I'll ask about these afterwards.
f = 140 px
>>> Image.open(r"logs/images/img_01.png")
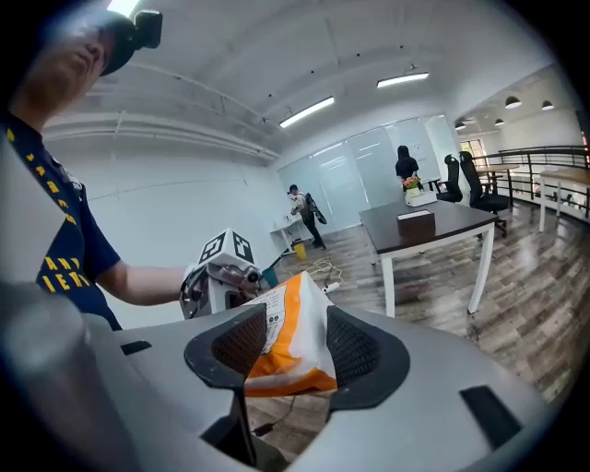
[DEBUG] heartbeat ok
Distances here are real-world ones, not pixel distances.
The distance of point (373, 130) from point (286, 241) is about 3.6 m.
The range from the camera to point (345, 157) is 3.2 m.
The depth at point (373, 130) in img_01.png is 2.7 m.
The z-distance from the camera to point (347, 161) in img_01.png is 3.2 m.
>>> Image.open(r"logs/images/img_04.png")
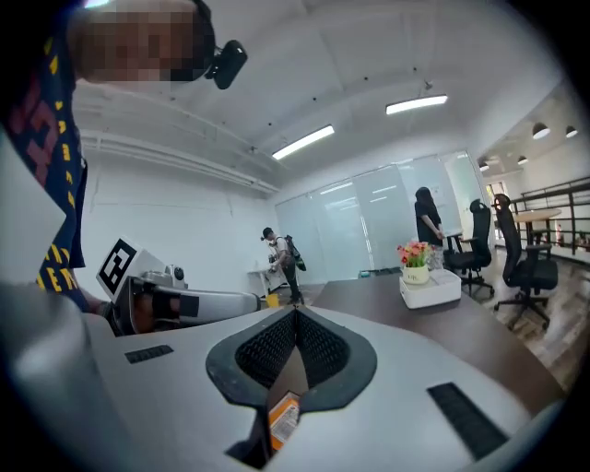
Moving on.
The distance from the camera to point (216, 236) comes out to 2.4 m.
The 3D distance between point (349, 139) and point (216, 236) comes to 3.6 m.
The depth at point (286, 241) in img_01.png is 3.3 m.
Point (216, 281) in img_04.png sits 2.2 m from the camera.
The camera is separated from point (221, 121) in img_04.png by 2.0 m.
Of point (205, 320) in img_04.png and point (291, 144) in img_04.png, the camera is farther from point (291, 144) in img_04.png.
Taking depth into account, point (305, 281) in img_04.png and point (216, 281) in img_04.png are 2.2 m apart.
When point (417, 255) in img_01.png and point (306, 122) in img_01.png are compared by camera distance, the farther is point (306, 122) in img_01.png.
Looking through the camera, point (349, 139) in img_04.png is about 2.7 m away.
